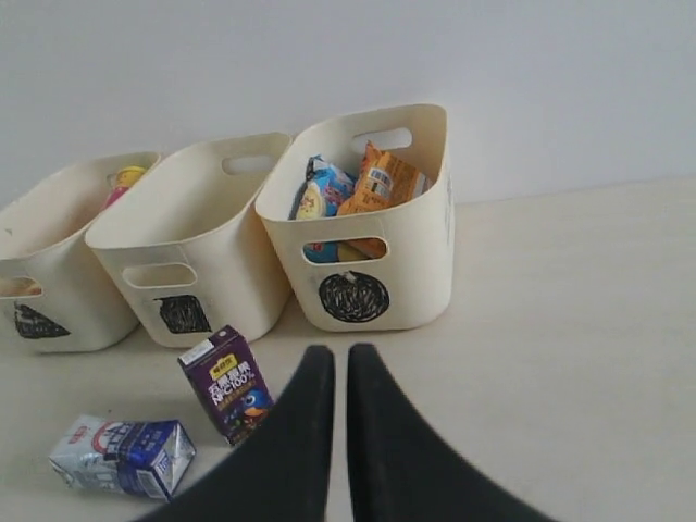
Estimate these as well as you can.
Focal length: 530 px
> The surface at x=546, y=351 closer than the surface at x=268, y=317? Yes or no?
Yes
> What's the camera depth reading for the surface at x=384, y=360, in centimeters? A rough figure will do.
50
> Between the surface at x=326, y=35 and the surface at x=427, y=221, which is nearer the lens?
surface at x=427, y=221
> Say the depth of the surface at x=686, y=372. Answer in centimeters. A rough figure will do.
41
